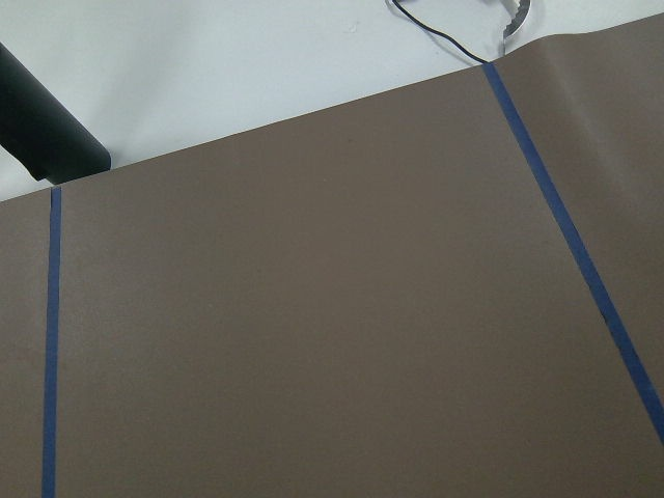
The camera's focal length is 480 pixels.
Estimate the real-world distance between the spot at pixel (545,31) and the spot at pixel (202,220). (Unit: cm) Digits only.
44.9

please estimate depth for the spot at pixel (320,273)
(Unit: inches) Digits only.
14.5

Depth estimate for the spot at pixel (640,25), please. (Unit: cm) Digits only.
41.0

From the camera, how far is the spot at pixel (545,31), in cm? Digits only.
55.7

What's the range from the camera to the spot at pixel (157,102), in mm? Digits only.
601

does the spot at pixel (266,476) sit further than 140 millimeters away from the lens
Yes

